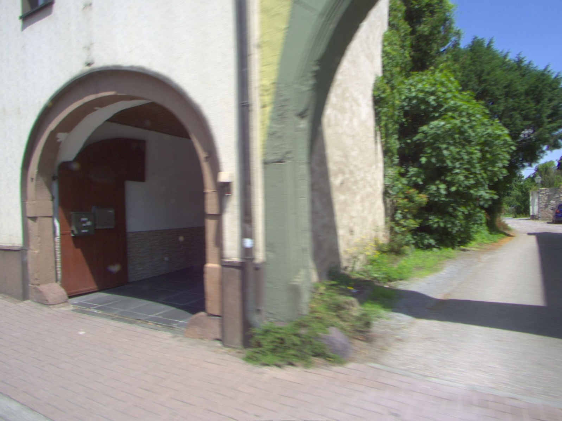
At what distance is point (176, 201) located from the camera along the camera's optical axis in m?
8.44

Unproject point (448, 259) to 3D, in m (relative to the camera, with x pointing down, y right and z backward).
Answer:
(1.14, 4.03, -8.21)

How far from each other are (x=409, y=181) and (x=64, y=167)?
8.17 meters

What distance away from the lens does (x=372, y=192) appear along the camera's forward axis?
7.56 meters

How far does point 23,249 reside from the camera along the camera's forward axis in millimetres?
5741

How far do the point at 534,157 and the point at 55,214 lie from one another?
1499 centimetres

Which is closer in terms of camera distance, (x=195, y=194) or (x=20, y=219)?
(x=20, y=219)

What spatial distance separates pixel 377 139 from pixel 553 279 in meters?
4.28

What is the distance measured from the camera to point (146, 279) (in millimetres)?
7545

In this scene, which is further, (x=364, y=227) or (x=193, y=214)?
(x=193, y=214)

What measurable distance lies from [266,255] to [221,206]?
0.69 meters

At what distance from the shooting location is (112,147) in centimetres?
696

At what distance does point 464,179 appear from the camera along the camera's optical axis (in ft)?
28.2

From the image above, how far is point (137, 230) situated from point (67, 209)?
1593 mm

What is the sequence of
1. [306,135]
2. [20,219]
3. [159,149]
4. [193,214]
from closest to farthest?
1. [306,135]
2. [20,219]
3. [159,149]
4. [193,214]

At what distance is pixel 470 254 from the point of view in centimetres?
924

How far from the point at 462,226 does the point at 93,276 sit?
29.8ft

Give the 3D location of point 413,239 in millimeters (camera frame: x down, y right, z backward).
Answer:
(771, 3637, -9358)

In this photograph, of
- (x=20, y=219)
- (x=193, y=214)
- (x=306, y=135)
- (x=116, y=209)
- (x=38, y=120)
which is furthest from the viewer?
(x=193, y=214)

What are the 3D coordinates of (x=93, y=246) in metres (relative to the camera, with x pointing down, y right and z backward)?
(0.65, -3.49, -6.49)

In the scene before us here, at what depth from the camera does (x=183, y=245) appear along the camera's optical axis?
8552 millimetres

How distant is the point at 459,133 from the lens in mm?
9273

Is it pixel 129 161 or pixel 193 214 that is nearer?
pixel 129 161
